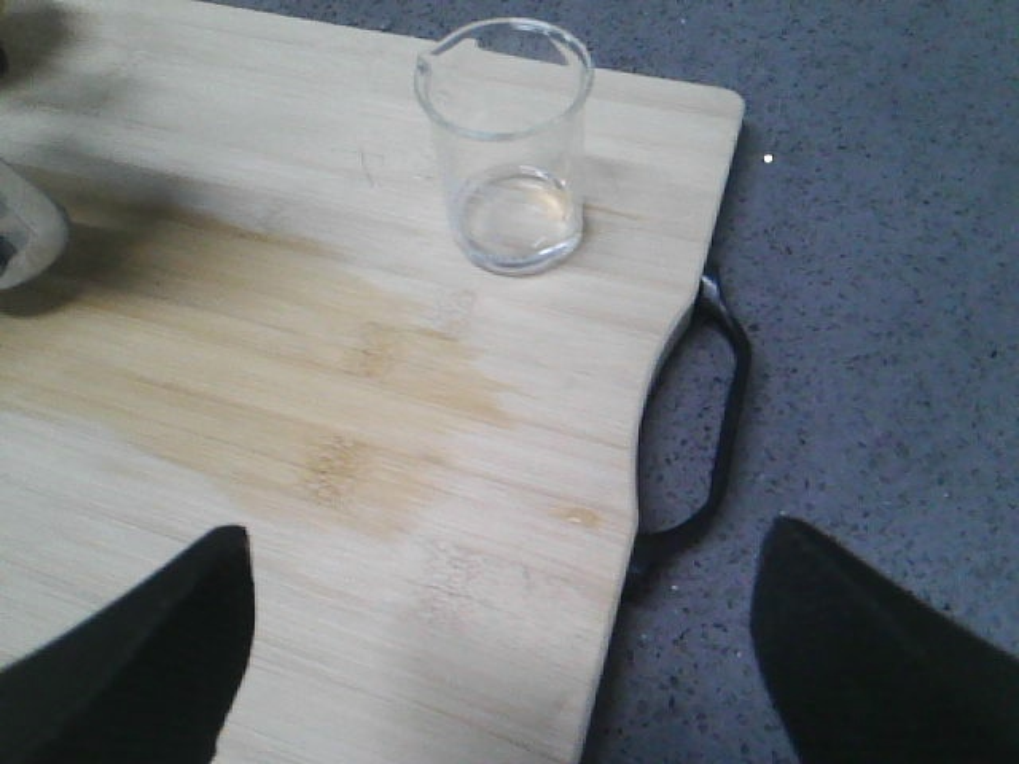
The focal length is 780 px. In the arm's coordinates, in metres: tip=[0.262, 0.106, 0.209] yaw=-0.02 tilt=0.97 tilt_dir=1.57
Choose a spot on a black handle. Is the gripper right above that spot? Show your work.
Black handle: pixel (653, 548)
Going straight down, the gripper lands at: (531, 695)
Error right in the image ≈ 0.033 m
Error up in the image ≈ 0.036 m
Image right, in the arm's axes = (cos(yaw), sin(yaw)) = (cos(-0.02), sin(-0.02)) = (1.000, -0.020)
Image up, in the arm's axes = (-sin(yaw), cos(yaw)) = (0.020, 1.000)
Move = error right * image right + error up * image up = 0.033 * (1.000, -0.020) + 0.036 * (0.020, 1.000) = (0.034, 0.035) m
Target = tip + move = (0.262, 0.106) + (0.034, 0.035) = (0.296, 0.141) m
Distance to move = sqrt(0.034^2 + 0.035^2) = 0.049 m
Lined up (within 0.02 m)? 0.049 >= 0.02, so no
